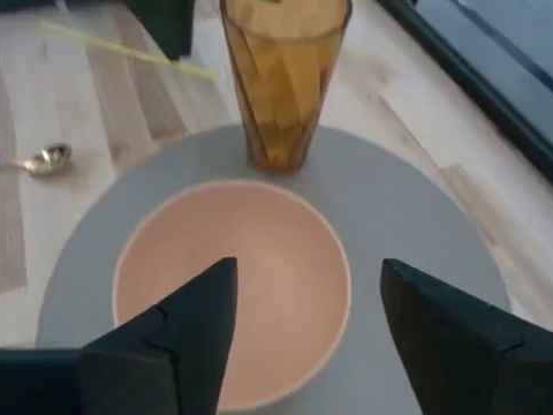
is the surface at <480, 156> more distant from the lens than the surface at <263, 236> Yep.
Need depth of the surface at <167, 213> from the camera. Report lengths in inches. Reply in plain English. About 10.7 in.
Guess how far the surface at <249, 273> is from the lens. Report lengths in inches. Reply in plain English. Roughly 12.4 in from the viewpoint.
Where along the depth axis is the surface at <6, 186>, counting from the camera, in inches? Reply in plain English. I'd say 14.3 in.
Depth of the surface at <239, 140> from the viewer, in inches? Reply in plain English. I'd estimate 15.9 in.
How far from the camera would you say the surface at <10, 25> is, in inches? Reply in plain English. Somewhere near 19.5 in.
